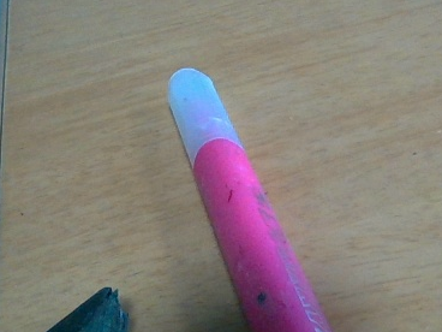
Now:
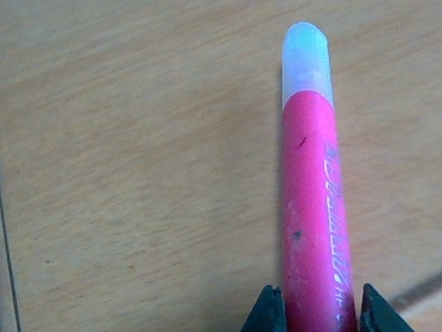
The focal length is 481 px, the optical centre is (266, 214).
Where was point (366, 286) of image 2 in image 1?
on the gripper
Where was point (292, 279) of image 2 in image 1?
on the gripper
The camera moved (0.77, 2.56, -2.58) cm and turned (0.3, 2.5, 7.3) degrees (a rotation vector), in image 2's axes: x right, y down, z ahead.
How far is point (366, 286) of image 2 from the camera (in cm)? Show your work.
In image 1: it moves with the camera, so can't triangulate
Estimated depth ≈ 9.8 cm
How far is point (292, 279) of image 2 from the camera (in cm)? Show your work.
In image 1: it moves with the camera, so can't triangulate
Estimated depth ≈ 10.1 cm
